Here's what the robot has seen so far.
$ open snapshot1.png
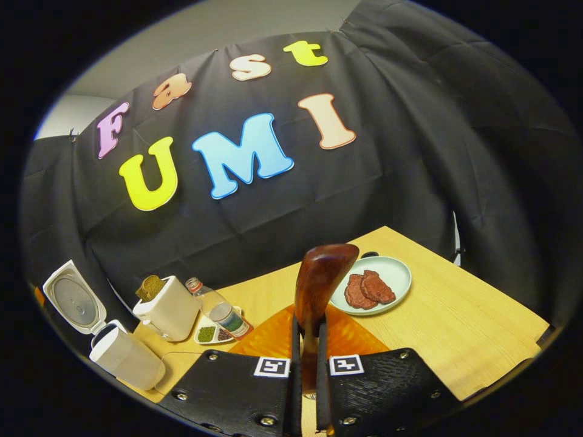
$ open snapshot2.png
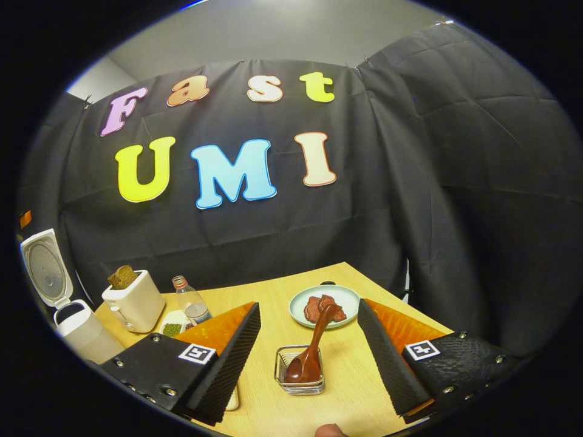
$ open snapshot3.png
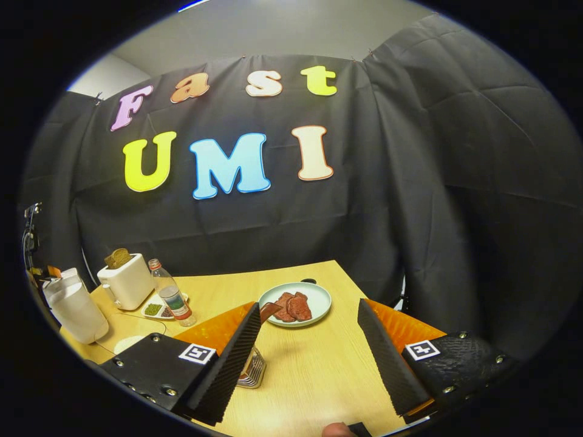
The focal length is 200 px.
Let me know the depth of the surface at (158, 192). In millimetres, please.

That's 797 mm.

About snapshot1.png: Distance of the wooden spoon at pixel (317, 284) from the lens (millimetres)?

That's 90 mm.

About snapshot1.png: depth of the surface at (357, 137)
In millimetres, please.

It's about 745 mm away.

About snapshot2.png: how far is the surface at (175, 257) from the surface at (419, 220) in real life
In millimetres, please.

Just about 1106 mm.

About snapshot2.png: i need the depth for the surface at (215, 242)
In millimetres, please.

Its depth is about 821 mm.

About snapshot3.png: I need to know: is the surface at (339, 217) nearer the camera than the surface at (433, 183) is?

No

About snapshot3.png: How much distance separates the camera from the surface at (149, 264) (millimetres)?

Around 376 mm.

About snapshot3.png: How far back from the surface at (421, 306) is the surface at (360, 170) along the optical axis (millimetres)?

Approximately 263 mm.

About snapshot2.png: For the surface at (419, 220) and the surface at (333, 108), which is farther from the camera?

The surface at (333, 108) sits farther back.

